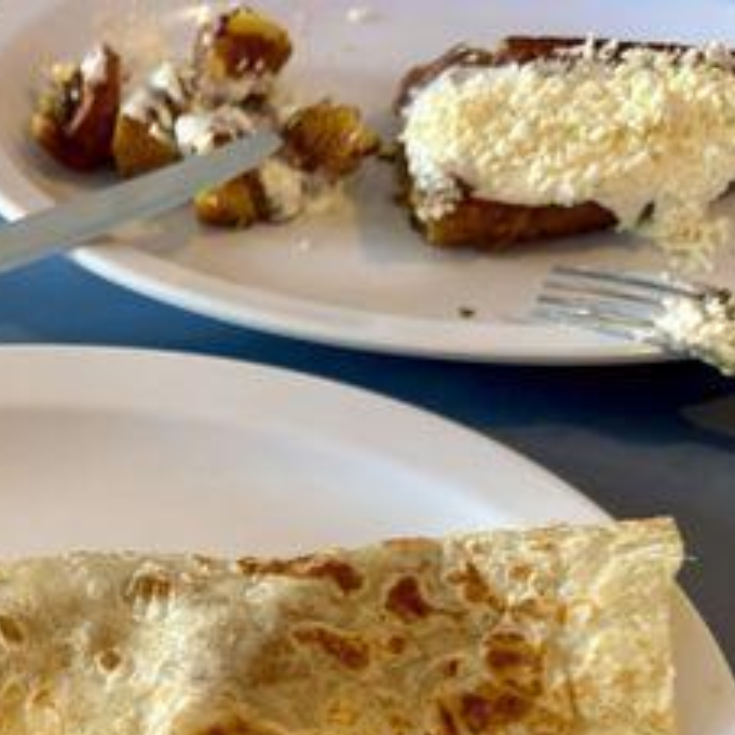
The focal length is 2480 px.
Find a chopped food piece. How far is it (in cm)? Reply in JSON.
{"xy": [79, 111], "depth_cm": 71.6}
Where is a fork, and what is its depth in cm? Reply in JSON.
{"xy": [701, 335], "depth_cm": 63.7}
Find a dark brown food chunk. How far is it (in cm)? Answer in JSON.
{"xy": [594, 218], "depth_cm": 69.5}
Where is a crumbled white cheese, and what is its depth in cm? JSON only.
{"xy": [597, 137], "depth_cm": 68.8}
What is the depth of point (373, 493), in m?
0.612
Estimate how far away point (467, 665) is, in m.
0.562
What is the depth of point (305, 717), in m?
0.549
